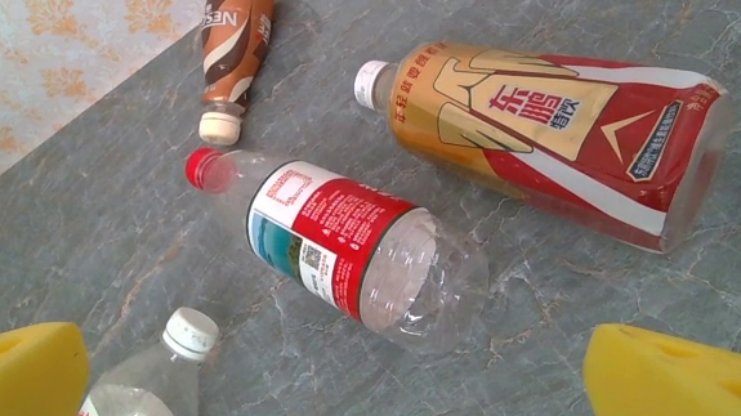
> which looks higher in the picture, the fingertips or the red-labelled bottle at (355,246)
the red-labelled bottle at (355,246)
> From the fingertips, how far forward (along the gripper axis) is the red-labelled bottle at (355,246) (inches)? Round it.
5 inches
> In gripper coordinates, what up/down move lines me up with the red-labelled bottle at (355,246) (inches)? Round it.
down: 3 inches
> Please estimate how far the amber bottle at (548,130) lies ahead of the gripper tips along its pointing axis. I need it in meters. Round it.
0.13 meters
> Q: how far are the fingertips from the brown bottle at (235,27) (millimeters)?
352 millimeters
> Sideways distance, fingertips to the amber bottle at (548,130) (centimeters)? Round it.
right: 9 centimeters
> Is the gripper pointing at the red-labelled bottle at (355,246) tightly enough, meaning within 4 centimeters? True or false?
false
